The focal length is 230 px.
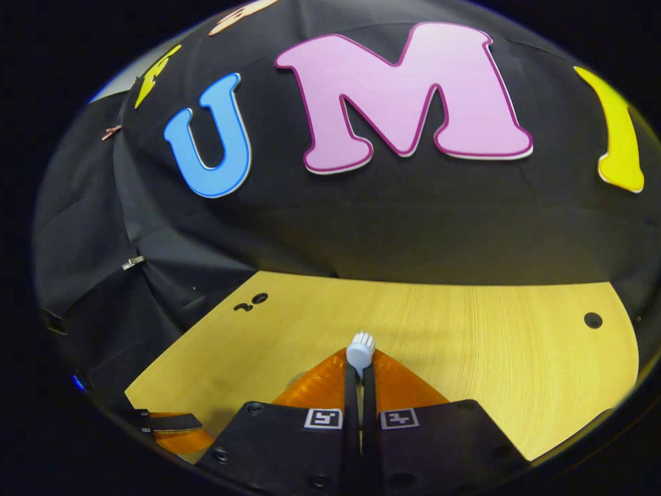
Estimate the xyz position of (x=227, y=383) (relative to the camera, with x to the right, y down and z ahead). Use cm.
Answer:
(-22.0, 30.3, 33.4)

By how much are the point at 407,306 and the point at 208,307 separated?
822 mm

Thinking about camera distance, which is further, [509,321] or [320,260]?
[320,260]

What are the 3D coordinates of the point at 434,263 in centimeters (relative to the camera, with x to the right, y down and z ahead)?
(19.7, 3.3, 38.9)

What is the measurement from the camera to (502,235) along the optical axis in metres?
0.279

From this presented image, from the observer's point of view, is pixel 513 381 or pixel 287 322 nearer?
pixel 513 381

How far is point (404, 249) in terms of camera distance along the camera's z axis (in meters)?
0.393

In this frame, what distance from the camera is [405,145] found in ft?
0.867

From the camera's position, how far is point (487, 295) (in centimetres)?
35.8

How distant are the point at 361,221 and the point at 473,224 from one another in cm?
19.3

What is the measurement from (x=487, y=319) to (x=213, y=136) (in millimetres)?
685

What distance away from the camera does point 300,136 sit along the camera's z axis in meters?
0.317

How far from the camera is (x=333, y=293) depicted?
544 mm

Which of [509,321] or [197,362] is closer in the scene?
[509,321]

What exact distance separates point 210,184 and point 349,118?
1.224 ft

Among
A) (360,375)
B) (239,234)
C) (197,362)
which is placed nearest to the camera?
(360,375)

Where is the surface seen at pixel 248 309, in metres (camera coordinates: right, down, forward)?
(-0.237, 0.196, 0.583)

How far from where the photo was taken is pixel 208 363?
40.0 centimetres

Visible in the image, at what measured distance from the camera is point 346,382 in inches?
3.71

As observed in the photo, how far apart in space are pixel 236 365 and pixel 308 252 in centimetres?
34.0

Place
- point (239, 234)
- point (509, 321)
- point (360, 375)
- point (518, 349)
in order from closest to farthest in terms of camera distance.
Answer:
point (360, 375) → point (518, 349) → point (509, 321) → point (239, 234)

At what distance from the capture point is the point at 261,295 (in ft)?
2.084

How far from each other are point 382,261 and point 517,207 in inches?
11.21
